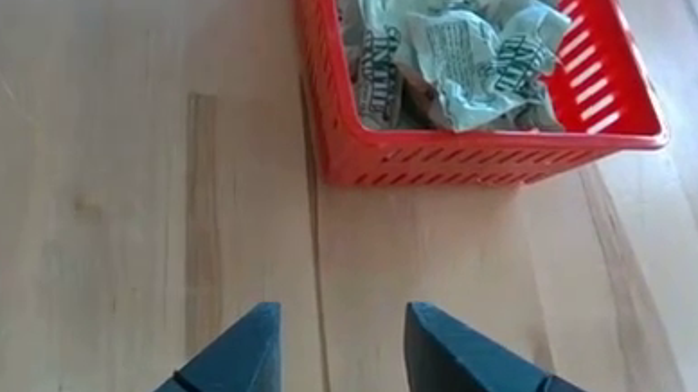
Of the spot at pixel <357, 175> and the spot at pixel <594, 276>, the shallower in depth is the spot at pixel <357, 175>.
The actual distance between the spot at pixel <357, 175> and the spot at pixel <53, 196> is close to 10 cm.
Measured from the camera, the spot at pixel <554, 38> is 21 cm away.
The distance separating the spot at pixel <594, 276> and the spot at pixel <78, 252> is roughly 19 cm.
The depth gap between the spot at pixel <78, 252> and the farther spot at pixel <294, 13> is 7 cm.
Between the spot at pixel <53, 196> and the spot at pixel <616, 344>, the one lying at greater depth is the spot at pixel <616, 344>.
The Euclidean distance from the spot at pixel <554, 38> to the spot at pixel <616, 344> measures 11 cm.
